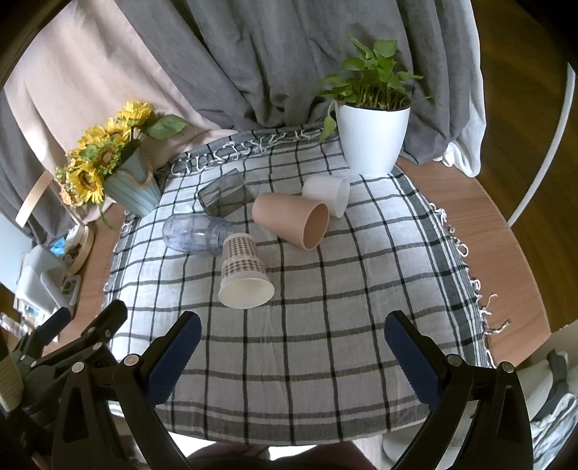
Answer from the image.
How much is the width of the houndstooth paper cup at pixel 245,284? Give it in centimeters.
6.0 cm

Checking: how far is the small white cup at pixel 330,189 from the white plant pot at pixel 372,136? Give it in centimeters.
13.1 cm

Camera distance of the white plant pot at pixel 372,136? Give it in centimeters.
33.0 cm

Please estimate the real-world length of the houndstooth paper cup at pixel 245,284, taking its longest visible dimension. Give it in centimeters.
10.4 cm

